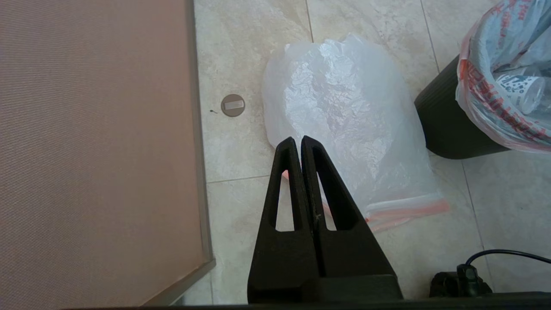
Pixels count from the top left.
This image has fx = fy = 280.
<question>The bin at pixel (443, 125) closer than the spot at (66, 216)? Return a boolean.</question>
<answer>false</answer>
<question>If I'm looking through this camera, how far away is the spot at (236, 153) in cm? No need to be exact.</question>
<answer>67</answer>
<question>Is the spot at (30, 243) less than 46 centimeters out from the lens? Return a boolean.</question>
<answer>true</answer>
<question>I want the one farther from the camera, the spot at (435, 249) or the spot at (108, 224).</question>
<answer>spot at (435, 249)</answer>
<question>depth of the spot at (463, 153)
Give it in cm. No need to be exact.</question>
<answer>59</answer>
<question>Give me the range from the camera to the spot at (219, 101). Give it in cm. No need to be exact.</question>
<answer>70</answer>
